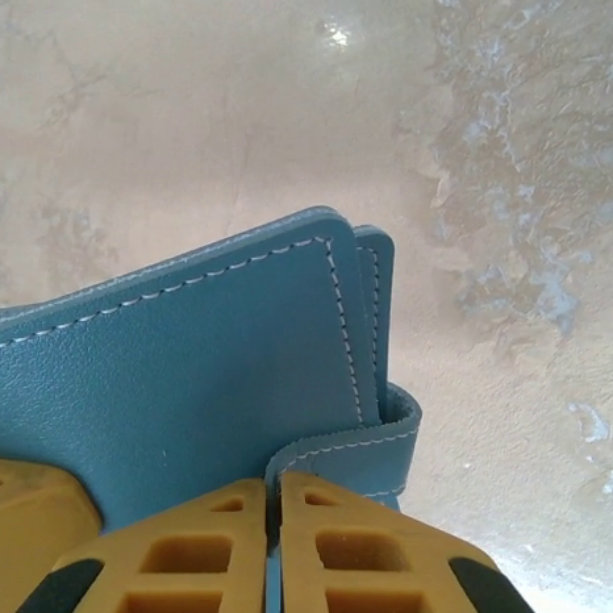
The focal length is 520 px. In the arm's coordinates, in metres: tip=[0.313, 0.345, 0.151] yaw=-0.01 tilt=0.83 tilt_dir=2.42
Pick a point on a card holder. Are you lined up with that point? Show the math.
Card holder: at (158, 376)
Where the gripper would land, going straight down: (505, 410)
Gap right in the image ≈ 0.000 m
Gap up in the image ≈ 0.024 m
Image right, in the arm's axes = (cos(yaw), sin(yaw)) = (cos(-0.01), sin(-0.01)) = (1.000, -0.010)
Image up, in the arm's axes = (-sin(yaw), cos(yaw)) = (0.010, 1.000)
Move = gap right · image right + gap up · image up = 0.000 · (1.000, -0.010) + 0.024 · (0.010, 1.000) = (0.000, 0.024) m
Goal = tip + move = (0.313, 0.345) + (0.000, 0.024) = (0.313, 0.369) m
Length of the move = √(0.000² + 0.024²) = 0.024 m
Lined up (within 0.02 m)? 0.024 ≥ 0.02, so no
